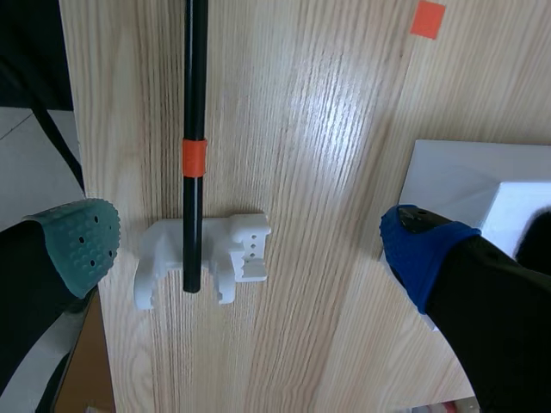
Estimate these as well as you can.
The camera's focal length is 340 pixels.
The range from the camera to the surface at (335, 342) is 33.0 centimeters.
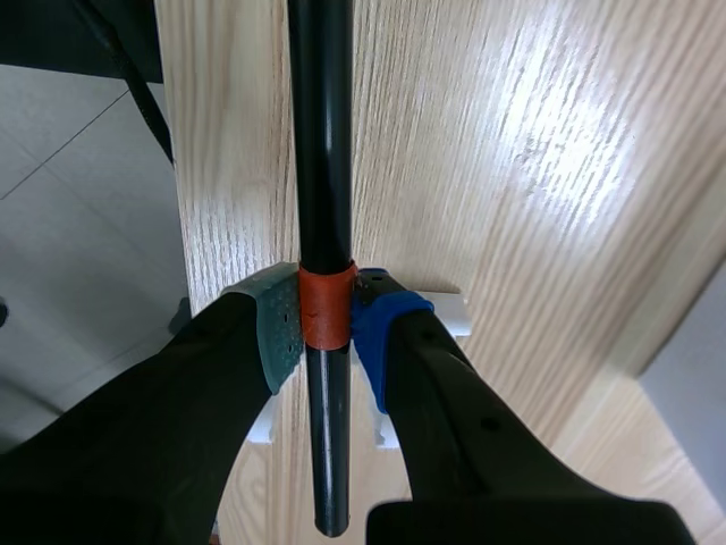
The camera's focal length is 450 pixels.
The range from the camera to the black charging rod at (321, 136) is 8.9 centimeters.
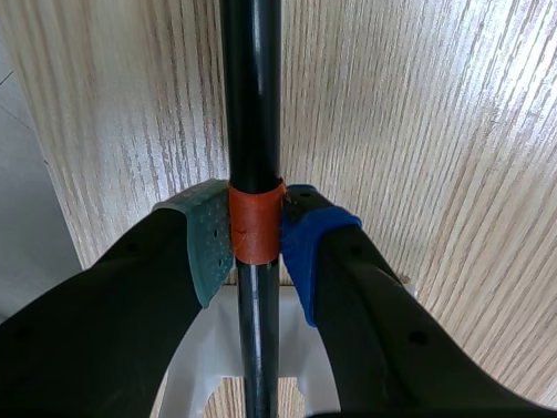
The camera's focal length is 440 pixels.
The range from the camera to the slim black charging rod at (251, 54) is 8.3 centimeters.
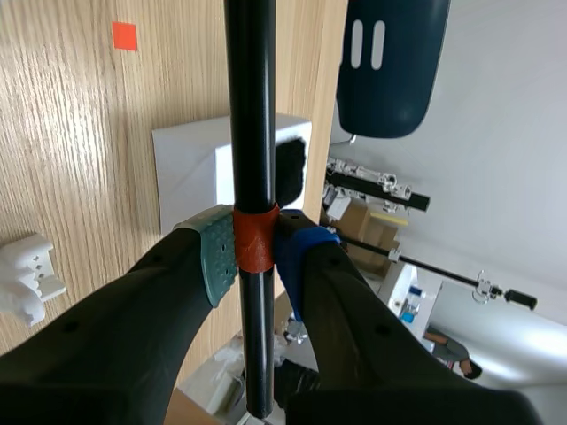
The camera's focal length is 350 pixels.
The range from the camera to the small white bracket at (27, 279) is 22.9 centimeters.
